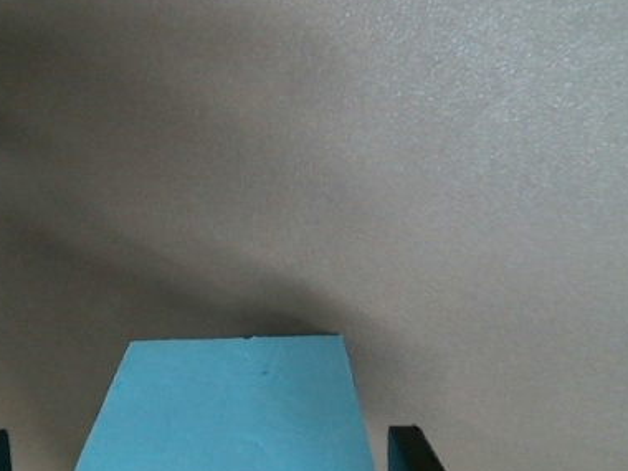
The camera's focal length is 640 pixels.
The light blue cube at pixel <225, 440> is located 37 mm from the end effector's fingertips.
